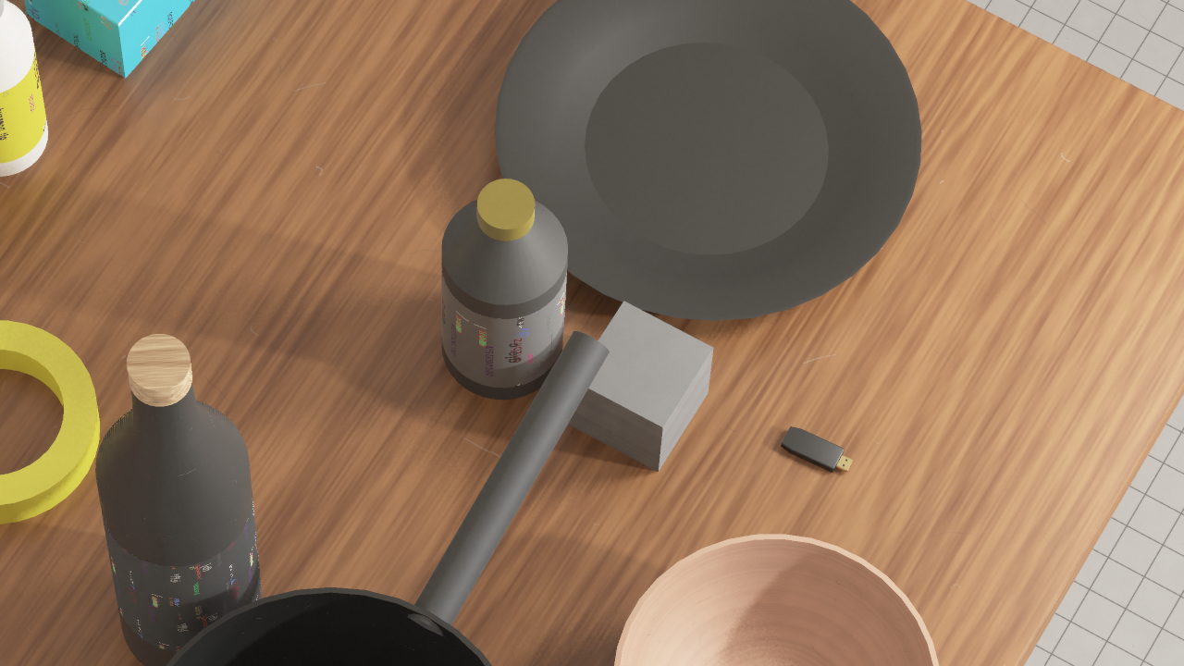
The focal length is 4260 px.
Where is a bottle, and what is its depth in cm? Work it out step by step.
Location: (503, 292)
Endpoints: (441, 289), (565, 289)
Size in the image = 565 - 441 = 124 px
True size ≈ 6.6 cm
Distance from the camera = focal length * true size / size in the image = 4260 * 6.6 / 124 = 226.7 cm
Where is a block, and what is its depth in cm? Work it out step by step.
Location: (645, 387)
Endpoints: (611, 446), (674, 327)
Size in the image = sqrt((674 - 611)^2 + (446 - 327)^2) = 135 px
True size ≈ 7.5 cm
Distance from the camera = focal length * true size / size in the image = 4260 * 7.5 / 135 = 236.7 cm
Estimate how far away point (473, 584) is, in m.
2.166
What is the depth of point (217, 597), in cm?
217.0
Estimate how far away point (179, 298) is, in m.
2.360
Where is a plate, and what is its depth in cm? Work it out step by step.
Location: (712, 147)
Endpoints: (498, 160), (919, 160)
Size in the image = 919 - 498 = 421 px
True size ≈ 23.6 cm
Distance from the camera = focal length * true size / size in the image = 4260 * 23.6 / 421 = 238.8 cm
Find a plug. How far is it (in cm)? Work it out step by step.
Location: (816, 450)
Endpoints: (785, 436), (849, 465)
Size in the image = sqrt((849 - 785)^2 + (465 - 436)^2) = 70 px
True size ≈ 3.8 cm
Distance from the camera = focal length * true size / size in the image = 4260 * 3.8 / 70 = 231.3 cm
